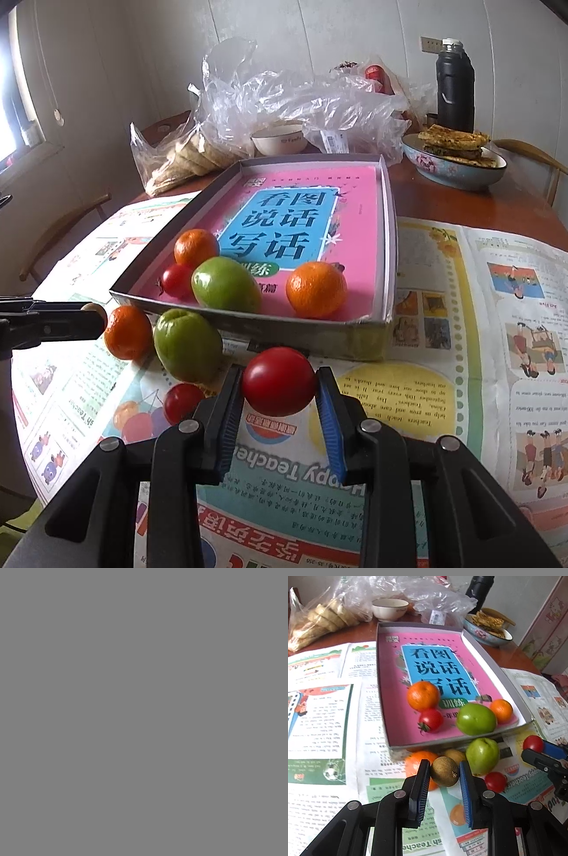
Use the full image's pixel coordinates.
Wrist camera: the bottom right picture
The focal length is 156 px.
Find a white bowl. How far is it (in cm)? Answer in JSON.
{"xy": [390, 608], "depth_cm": 30.9}
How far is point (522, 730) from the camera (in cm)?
26.4
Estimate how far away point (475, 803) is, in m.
0.073
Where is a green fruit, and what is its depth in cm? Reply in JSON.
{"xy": [476, 719], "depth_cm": 18.1}
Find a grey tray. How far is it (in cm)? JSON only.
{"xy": [500, 673], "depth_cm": 28.7}
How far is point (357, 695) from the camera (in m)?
0.205
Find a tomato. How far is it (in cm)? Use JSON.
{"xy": [431, 720], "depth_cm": 17.7}
